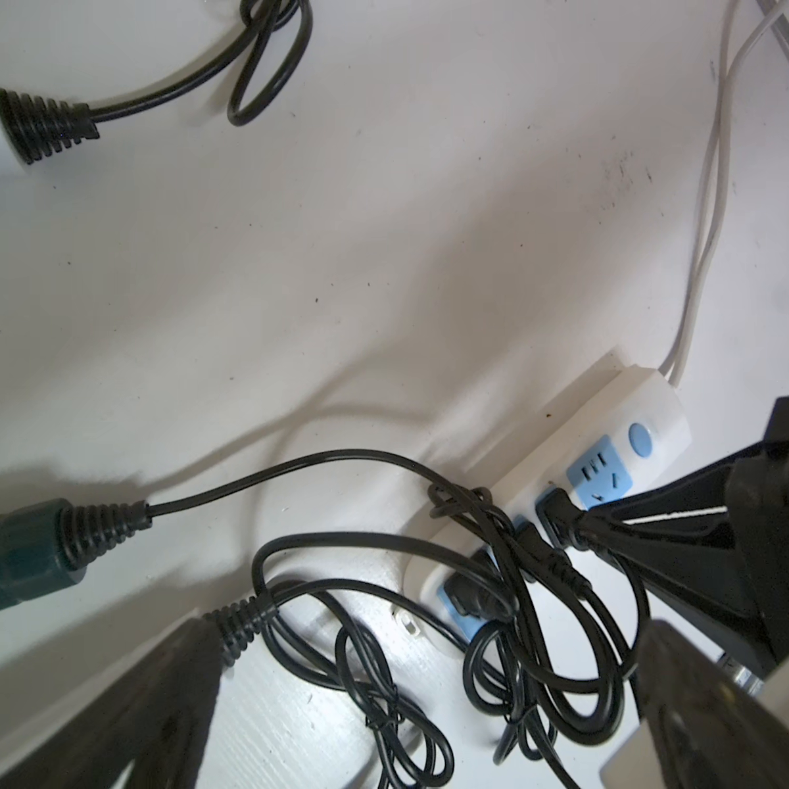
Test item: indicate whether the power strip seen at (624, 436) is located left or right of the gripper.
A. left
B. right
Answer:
B.
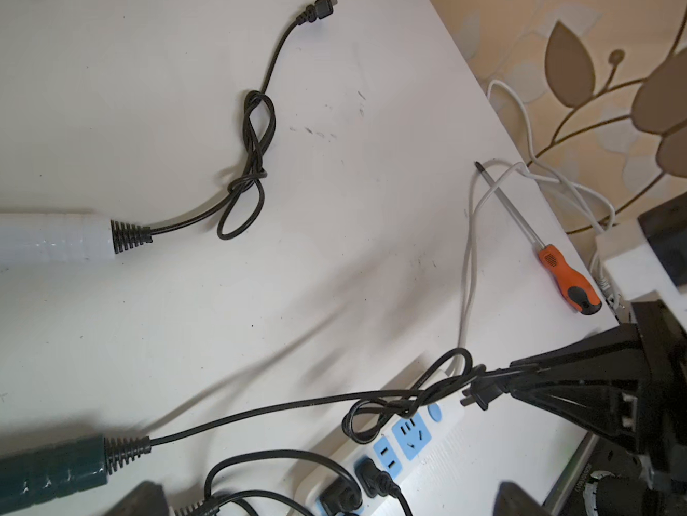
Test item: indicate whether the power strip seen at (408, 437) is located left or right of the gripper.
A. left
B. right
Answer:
B.
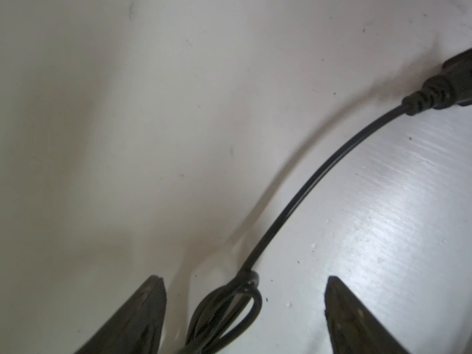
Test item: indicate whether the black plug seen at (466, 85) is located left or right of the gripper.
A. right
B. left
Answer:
A.
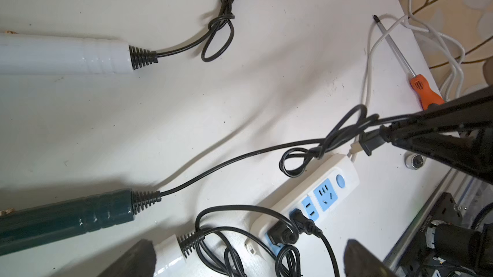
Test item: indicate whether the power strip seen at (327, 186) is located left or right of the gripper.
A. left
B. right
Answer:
B.
